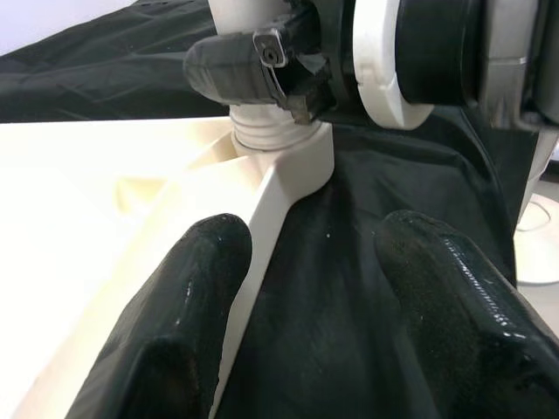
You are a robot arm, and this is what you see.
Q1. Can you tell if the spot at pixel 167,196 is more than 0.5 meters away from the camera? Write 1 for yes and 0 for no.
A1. 0

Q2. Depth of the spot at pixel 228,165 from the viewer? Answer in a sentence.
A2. In this image, the depth of the spot at pixel 228,165 is roughly 0.199 meters.

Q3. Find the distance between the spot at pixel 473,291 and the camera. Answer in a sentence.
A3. In camera coordinates, the spot at pixel 473,291 has a depth of 0.061 meters.

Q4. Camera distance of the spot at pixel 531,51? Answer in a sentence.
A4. The distance between the camera and the spot at pixel 531,51 comes out to 0.085 meters.

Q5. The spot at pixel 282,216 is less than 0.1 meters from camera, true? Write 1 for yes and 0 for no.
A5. 0

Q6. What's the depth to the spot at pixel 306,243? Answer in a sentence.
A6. The distance between the lens and the spot at pixel 306,243 is 0.183 meters.

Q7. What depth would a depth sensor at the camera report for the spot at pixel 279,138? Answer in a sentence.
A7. In camera coordinates, the spot at pixel 279,138 has a depth of 0.182 meters.

